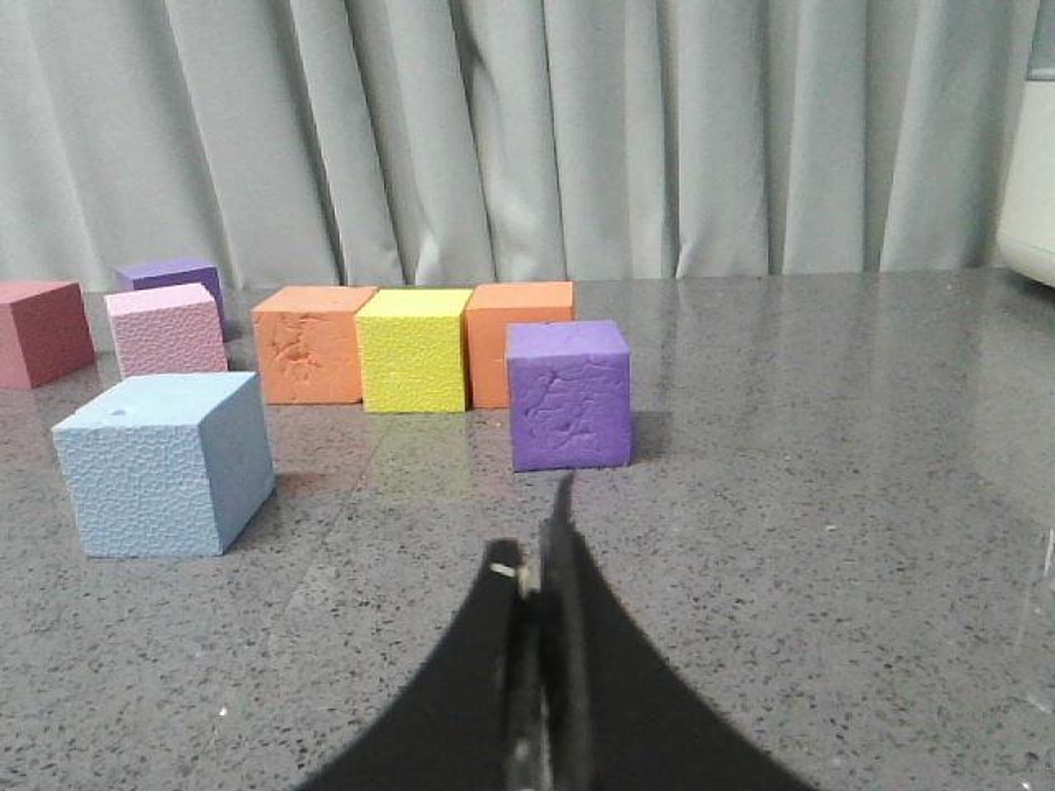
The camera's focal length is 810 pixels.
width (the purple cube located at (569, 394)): 6 centimetres
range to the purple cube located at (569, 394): 38 centimetres
